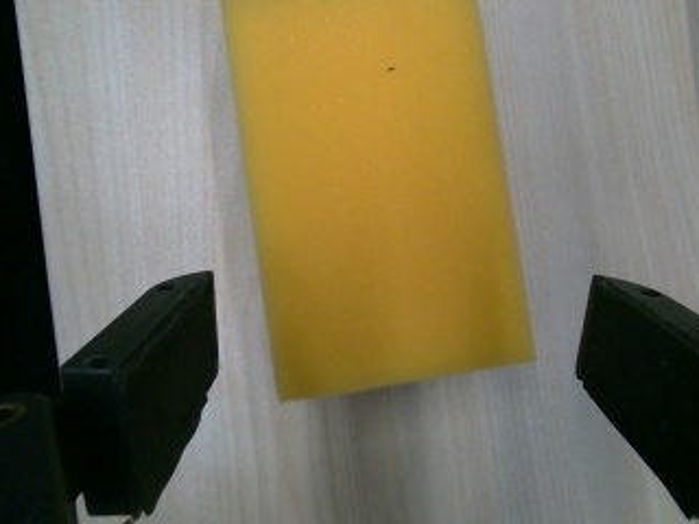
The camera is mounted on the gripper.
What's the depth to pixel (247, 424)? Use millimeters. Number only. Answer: 158
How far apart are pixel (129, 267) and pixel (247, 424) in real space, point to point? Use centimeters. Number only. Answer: 6.5
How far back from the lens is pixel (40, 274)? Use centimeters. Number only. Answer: 28.7
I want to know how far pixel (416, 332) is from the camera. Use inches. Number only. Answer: 4.9
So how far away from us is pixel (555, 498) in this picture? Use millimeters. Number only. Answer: 160
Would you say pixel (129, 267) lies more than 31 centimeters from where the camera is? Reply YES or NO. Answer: NO
